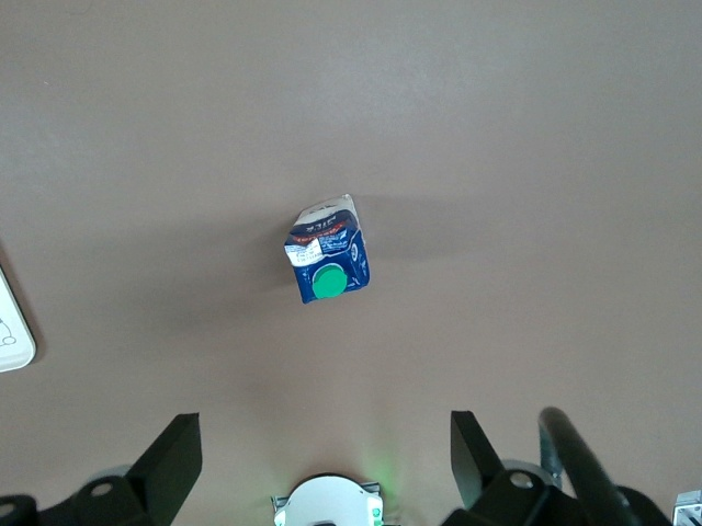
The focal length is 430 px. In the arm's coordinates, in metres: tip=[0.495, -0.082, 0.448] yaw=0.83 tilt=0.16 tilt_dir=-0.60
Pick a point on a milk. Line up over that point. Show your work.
Milk: pixel (326, 263)
Where the gripper would land: (333, 256)
Gap right in the picture ≈ -0.007 m
Gap up in the picture ≈ -0.007 m
Picture right, in the arm's axes = (cos(yaw), sin(yaw)) = (cos(0.83), sin(0.83)) = (0.675, 0.738)
Picture up, in the arm's axes = (-sin(yaw), cos(yaw)) = (-0.738, 0.675)
Move = gap right × picture right + gap up × picture up = -0.007 × (0.675, 0.738) + (-0.007) × (-0.738, 0.675) = (0.000, -0.010) m
Target = tip + move = (0.495, -0.082) + (0.000, -0.010) = (0.495, -0.092) m
Length of the move = √(0.000² + (-0.010)²) = 0.010 m
Lined up before moving (within 0.02 m)? 0.010 < 0.02, so yes
